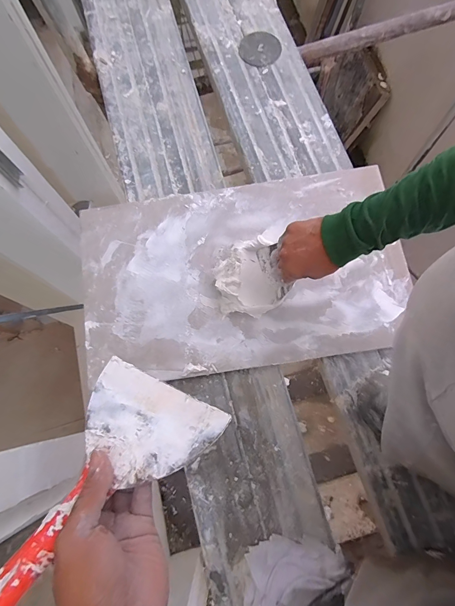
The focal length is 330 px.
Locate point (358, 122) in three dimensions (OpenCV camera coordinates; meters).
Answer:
(0.944, -1.301, 2.343)

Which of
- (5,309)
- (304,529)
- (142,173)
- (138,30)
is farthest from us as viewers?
(5,309)

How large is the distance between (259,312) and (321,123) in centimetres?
43.8

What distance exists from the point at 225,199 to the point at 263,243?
0.13 meters

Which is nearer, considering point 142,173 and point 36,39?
point 142,173

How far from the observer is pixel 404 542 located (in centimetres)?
50.7

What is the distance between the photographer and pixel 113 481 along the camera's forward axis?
0.28m

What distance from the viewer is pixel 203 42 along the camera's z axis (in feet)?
2.46

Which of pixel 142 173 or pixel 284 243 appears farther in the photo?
pixel 142 173

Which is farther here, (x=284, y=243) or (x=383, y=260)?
(x=383, y=260)

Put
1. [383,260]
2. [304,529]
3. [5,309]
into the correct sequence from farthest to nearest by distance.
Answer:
[5,309]
[383,260]
[304,529]

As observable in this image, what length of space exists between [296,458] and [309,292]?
28.7 centimetres

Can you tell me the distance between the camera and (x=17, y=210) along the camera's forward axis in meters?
0.83

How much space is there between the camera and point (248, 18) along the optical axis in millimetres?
768

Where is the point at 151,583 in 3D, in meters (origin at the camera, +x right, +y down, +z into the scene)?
(-0.058, 0.214, 0.247)

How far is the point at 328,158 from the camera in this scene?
2.209 ft

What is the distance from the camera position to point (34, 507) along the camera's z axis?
0.58 meters

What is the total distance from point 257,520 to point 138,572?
337 millimetres

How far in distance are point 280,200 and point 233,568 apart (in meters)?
0.64

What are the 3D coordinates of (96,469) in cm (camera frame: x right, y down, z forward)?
(-10.7, 13.6, 26.5)

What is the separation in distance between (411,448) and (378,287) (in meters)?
0.27

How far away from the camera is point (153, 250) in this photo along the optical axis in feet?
2.03

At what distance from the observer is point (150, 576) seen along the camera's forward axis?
252 mm
